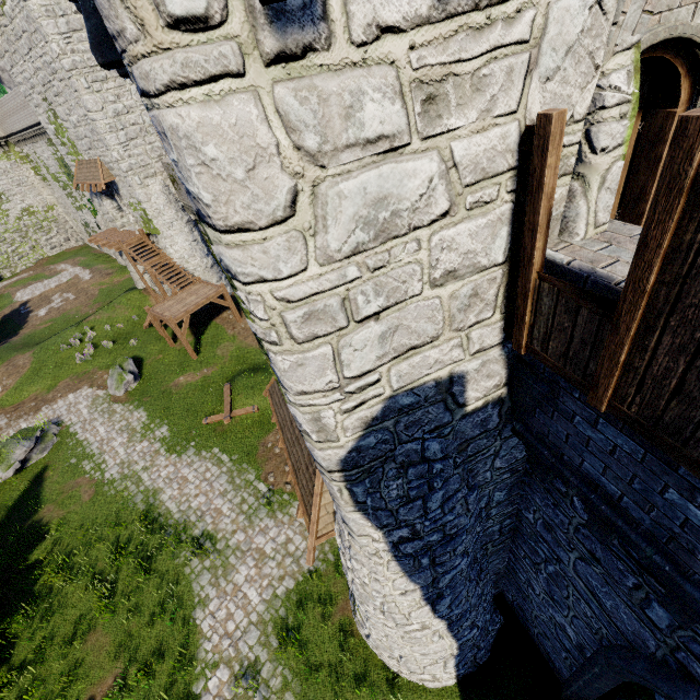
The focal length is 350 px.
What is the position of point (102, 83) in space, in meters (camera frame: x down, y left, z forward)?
(-14.78, 13.75, 19.42)

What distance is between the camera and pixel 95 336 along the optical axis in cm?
2723

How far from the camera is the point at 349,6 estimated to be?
6.43 feet

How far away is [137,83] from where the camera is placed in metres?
2.06

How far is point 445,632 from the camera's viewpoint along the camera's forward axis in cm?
766

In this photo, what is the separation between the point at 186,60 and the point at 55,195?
190ft

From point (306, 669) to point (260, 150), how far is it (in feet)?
41.6

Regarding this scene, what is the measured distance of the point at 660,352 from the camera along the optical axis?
7.93 ft

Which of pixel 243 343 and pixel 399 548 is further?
pixel 243 343

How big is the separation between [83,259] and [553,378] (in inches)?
2096

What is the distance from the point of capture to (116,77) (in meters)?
19.8

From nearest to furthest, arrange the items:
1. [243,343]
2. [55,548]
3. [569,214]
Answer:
[569,214] → [55,548] → [243,343]

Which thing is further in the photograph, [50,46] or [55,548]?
[50,46]

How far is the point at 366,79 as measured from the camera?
2.18 meters

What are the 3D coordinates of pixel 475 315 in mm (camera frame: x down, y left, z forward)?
(-361, -1313, 3670)

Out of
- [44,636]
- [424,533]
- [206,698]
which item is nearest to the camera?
[424,533]

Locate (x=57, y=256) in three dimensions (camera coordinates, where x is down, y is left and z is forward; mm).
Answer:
(-12165, 38061, 45531)

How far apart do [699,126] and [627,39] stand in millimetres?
1521

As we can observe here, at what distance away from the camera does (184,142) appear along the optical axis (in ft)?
6.88

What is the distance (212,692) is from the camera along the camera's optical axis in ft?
32.7

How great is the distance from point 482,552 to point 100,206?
34.1 m

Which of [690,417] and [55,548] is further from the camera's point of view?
[55,548]

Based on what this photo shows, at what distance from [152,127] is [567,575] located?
28.7 m
